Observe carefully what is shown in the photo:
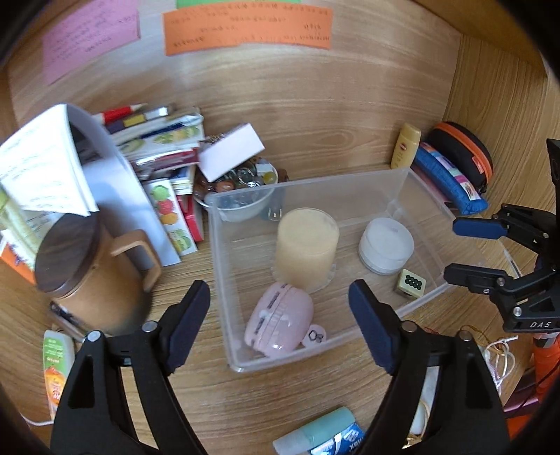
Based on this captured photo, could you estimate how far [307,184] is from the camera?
0.222 m

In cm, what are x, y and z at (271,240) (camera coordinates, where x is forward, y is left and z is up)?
(26.2, 1.1, -1.7)

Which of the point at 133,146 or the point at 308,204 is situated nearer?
the point at 133,146

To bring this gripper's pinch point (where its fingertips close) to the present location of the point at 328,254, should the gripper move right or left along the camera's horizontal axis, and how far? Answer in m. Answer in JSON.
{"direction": "right", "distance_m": 0.041}

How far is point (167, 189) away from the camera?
17.5cm

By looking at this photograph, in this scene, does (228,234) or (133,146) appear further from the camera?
(228,234)

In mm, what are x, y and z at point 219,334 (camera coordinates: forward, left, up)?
(185, 59, -104)

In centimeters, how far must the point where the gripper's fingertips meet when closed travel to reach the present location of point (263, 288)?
9.6

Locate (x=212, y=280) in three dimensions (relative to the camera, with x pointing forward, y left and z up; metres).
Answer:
(0.224, 0.075, -0.060)

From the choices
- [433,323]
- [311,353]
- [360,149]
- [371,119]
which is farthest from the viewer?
[360,149]

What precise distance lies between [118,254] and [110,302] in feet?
0.142

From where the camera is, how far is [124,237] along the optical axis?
0.147m

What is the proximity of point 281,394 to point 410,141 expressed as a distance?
16.39 inches

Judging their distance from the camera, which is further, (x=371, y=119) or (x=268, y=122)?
(x=371, y=119)

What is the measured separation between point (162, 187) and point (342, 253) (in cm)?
20.8

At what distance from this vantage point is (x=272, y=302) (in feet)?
0.473

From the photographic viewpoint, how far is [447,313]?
18.8cm

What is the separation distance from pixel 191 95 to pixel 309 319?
273 mm

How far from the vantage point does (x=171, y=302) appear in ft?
0.664

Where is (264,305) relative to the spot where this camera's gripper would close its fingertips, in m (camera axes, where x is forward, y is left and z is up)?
(0.012, 0.011, -0.020)

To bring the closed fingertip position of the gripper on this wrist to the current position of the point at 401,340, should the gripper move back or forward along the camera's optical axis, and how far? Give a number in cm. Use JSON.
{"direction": "back", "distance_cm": 6.6}

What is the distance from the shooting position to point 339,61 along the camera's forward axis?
22.8 centimetres

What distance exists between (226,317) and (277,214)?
0.488 feet

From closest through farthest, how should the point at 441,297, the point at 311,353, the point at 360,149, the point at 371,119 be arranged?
1. the point at 311,353
2. the point at 441,297
3. the point at 371,119
4. the point at 360,149

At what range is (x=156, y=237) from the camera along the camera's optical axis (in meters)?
0.196

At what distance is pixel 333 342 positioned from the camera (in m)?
0.117

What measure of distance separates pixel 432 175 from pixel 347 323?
1.001ft
